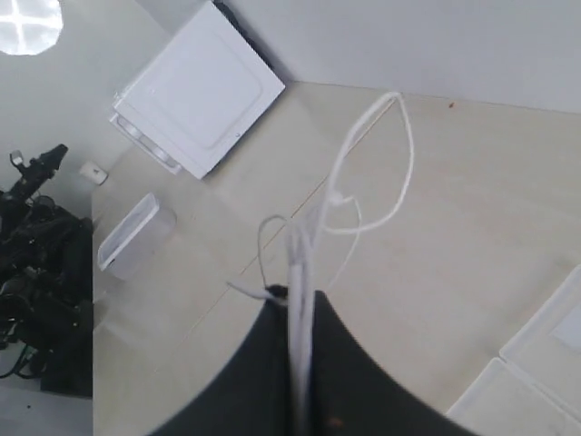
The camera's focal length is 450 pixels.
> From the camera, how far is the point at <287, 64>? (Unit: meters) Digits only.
1.009
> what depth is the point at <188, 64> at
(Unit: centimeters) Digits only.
94.8
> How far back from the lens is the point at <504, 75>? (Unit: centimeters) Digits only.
48.5
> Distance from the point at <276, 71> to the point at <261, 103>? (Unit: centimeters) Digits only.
10.1
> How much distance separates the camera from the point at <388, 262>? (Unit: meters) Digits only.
0.491
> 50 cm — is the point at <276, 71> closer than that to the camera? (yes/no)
no
